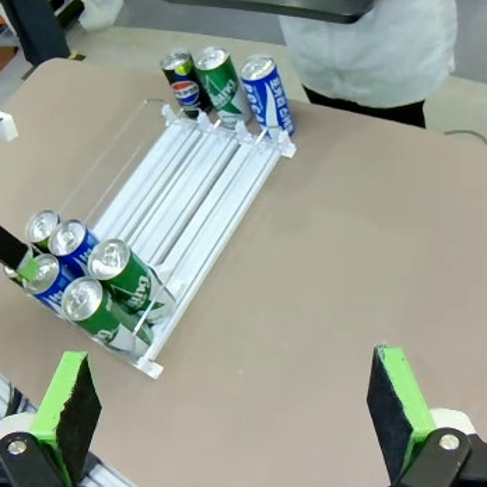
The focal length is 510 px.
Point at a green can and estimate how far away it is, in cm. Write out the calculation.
Pixel: (114, 265)
Opposite edges: (116, 297), (147, 266)
Apparent span = √((147 - 116)² + (297 - 266)²) = 44 px
Physical span ≈ 5.0 cm
Depth = focal length × physical span / apparent span = 510 × 5.0 / 44 = 58.0 cm
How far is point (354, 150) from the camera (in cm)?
71.1
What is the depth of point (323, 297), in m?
0.60
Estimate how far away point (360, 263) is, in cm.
61.1
